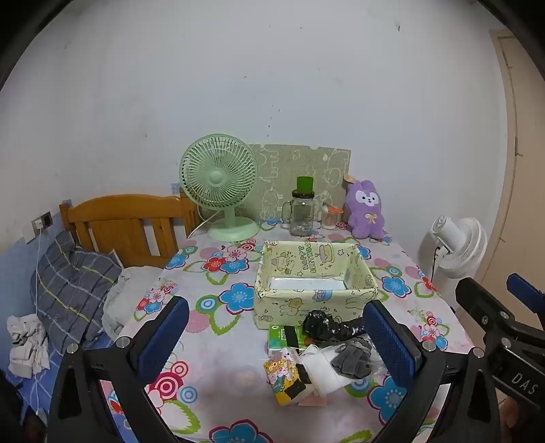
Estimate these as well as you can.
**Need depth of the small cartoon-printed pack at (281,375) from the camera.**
236 mm

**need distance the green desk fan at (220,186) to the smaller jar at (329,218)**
393 mm

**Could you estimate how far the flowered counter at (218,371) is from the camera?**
264 mm

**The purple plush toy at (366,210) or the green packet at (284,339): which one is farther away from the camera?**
the purple plush toy

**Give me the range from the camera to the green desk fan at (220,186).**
522 mm

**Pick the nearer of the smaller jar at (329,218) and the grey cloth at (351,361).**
the grey cloth

